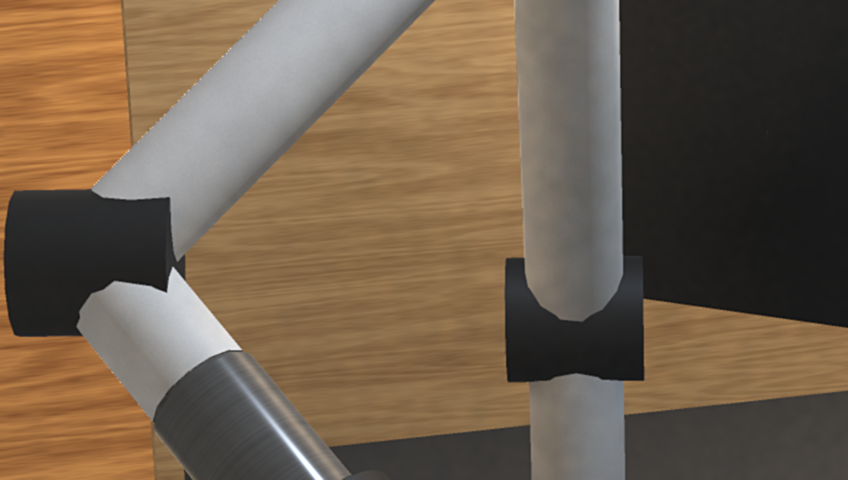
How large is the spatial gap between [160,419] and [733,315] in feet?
2.202

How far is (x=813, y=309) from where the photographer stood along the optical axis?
1.628 meters

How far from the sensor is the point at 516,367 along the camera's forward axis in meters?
1.541

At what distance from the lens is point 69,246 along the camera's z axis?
4.265 ft

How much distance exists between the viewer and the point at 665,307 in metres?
1.887

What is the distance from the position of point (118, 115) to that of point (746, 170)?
1.566 m

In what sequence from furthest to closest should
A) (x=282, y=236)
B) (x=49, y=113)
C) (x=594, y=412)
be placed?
(x=49, y=113), (x=282, y=236), (x=594, y=412)

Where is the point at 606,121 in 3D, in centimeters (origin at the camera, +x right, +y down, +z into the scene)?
(8.0, -5.2, 146.5)

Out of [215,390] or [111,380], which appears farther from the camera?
[111,380]

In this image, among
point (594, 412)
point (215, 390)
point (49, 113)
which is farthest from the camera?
point (49, 113)

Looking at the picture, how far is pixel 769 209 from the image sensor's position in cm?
161.9

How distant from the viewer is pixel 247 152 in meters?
1.322

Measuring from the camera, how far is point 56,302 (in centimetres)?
130.4

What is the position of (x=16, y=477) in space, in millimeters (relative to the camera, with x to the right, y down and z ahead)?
(-393, 229, 3227)

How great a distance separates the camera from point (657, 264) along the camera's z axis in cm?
165.7

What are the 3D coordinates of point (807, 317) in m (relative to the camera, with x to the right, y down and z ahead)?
(0.187, 0.038, 1.630)

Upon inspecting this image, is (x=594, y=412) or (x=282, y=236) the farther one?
(x=282, y=236)

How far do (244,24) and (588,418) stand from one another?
348 mm

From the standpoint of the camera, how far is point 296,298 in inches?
72.60

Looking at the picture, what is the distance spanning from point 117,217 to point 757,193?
42.2 cm

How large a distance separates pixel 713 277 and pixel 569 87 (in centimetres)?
23.3

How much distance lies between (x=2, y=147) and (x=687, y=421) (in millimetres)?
1404

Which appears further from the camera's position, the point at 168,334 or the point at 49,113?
the point at 49,113
